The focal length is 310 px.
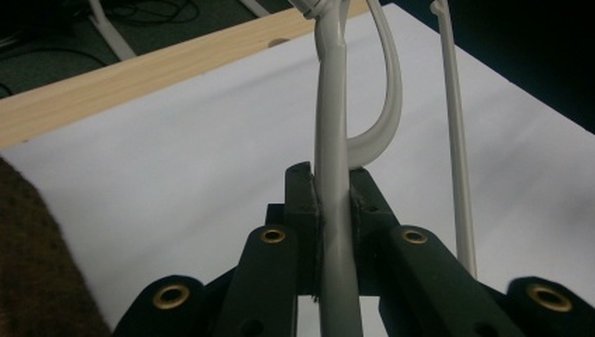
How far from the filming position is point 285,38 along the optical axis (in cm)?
49.6

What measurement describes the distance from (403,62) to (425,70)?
0.036 metres

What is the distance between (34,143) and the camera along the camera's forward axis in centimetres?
30.5

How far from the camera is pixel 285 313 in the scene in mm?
51

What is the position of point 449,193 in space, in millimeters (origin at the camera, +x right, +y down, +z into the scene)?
(171, 27, 342)

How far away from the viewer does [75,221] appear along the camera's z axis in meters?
0.270

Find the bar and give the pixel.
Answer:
(334, 211)

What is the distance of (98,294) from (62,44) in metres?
1.598

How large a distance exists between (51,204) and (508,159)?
50.4 cm

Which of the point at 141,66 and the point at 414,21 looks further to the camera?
the point at 414,21

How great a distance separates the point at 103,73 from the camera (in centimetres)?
39.7

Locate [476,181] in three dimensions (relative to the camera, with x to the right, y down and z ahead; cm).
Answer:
(20.9, 1.5, 35.5)

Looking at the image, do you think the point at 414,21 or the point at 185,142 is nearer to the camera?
the point at 185,142

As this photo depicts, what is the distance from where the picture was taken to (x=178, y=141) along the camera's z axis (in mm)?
332

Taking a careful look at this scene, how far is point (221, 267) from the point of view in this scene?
0.874 ft

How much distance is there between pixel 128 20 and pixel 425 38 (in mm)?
1577

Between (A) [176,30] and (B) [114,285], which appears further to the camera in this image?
(A) [176,30]

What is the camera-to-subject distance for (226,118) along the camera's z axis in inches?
14.11
